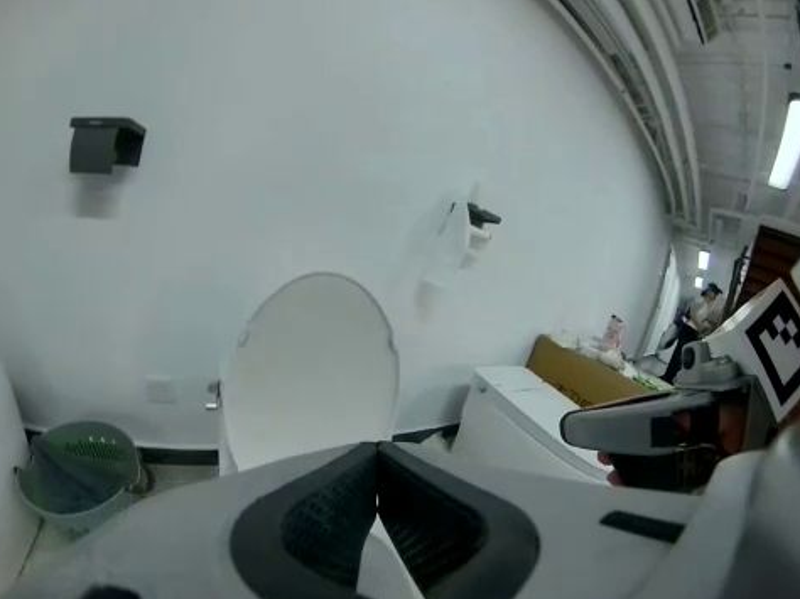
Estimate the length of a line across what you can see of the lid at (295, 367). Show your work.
Actual size ≈ 33.7 cm
Edges: (223, 383), (393, 347)
Apparent size = sqrt((393 - 223)^2 + (383 - 347)^2) = 174 px
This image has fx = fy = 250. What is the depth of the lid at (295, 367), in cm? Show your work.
Distance from the camera = focal length * actual size / apparent size = 250 * 33.7 / 174 = 48.4 cm
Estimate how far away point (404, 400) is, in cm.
108.8
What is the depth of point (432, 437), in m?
1.271
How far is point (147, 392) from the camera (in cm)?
64.8
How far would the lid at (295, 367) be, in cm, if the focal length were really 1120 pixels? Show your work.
Distance from the camera = focal length * actual size / apparent size = 1120 * 33.7 / 174 = 216.9 cm
